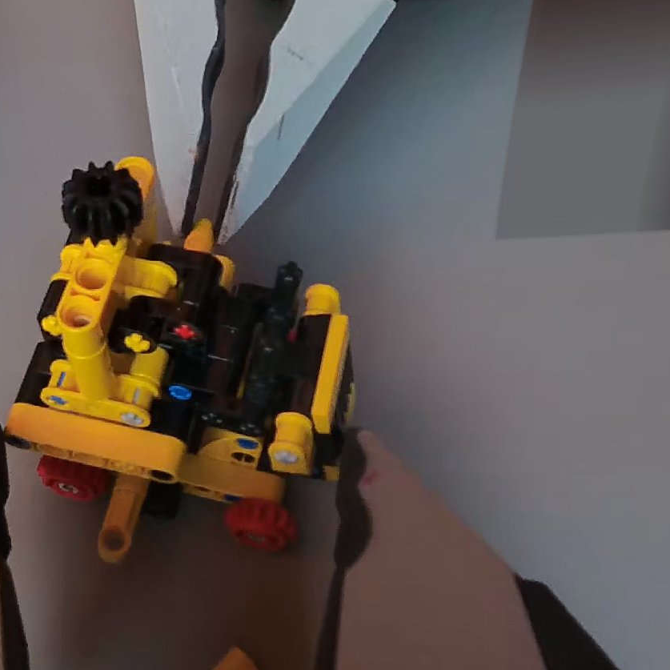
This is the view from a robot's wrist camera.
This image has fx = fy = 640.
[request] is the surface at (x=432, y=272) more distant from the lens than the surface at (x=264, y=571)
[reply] yes
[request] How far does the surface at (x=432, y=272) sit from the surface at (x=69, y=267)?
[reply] roughly 124 millimetres
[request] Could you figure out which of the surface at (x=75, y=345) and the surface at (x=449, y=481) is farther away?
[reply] the surface at (x=449, y=481)
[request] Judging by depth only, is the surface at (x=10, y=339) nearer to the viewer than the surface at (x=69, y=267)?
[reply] no
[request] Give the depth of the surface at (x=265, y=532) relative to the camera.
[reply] roughly 143 millimetres
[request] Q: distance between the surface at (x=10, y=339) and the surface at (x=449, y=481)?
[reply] roughly 128 millimetres
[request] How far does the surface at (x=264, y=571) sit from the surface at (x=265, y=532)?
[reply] roughly 17 millimetres
